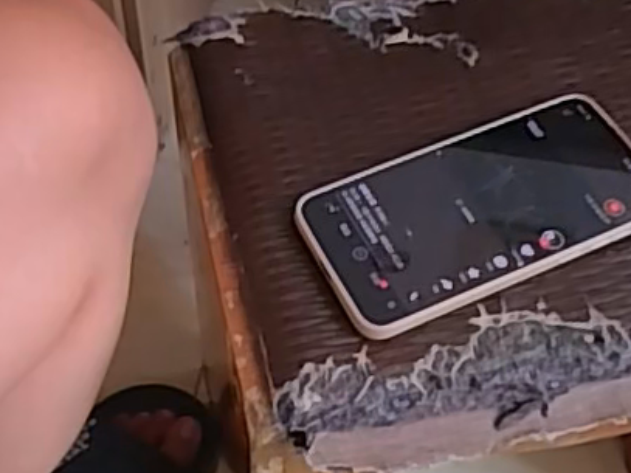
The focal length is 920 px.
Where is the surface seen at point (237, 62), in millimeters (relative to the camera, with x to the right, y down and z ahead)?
(-42, -94, 499)

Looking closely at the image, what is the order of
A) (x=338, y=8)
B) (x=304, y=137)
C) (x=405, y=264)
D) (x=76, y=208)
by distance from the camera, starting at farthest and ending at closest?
(x=338, y=8) > (x=304, y=137) > (x=405, y=264) > (x=76, y=208)

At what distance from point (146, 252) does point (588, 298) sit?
1.924ft

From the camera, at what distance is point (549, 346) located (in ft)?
1.342

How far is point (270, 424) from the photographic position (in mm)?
392

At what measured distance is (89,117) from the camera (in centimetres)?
35.8

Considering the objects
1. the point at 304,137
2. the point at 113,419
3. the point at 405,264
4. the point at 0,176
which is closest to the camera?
the point at 0,176

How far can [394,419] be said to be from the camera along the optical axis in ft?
1.301

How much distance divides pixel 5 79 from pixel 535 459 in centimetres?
63.6

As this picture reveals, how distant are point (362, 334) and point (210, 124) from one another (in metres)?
0.153

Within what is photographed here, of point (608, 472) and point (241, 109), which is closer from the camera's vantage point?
point (241, 109)

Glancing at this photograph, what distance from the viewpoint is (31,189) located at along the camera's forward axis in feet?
1.135

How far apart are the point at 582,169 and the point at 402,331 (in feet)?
0.405

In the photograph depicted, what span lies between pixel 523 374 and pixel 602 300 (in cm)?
5.1

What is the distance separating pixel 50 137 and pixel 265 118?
148 mm

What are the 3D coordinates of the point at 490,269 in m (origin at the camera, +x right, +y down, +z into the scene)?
(0.078, 0.015, 0.414)

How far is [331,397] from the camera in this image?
0.387 meters

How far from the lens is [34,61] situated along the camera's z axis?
13.54 inches

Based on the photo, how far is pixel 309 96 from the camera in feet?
1.558

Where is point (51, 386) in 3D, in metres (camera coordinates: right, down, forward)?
(-0.124, 0.071, 0.425)

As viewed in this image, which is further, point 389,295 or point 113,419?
point 113,419

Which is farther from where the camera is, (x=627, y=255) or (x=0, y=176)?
(x=627, y=255)

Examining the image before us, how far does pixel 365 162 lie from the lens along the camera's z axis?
1.454 ft
